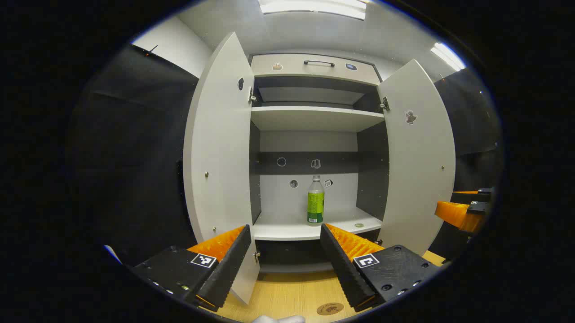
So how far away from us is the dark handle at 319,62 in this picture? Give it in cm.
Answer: 38.7 cm
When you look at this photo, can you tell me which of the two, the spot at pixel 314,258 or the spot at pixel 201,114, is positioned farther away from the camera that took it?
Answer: the spot at pixel 314,258
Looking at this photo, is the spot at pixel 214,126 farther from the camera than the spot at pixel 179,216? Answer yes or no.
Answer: no
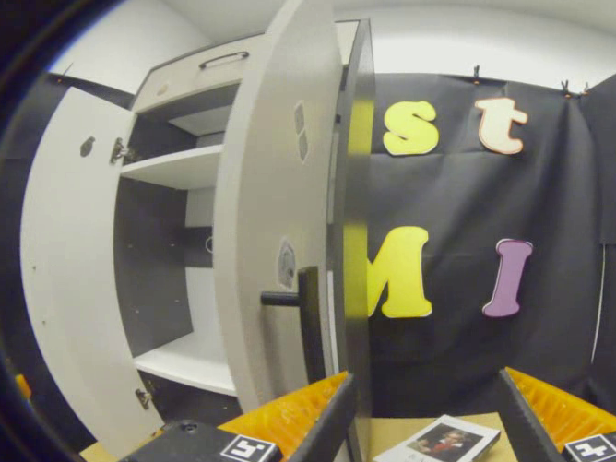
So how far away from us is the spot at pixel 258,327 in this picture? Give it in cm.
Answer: 17.3 cm
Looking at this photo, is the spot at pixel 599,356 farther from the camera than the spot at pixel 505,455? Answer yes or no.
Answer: yes
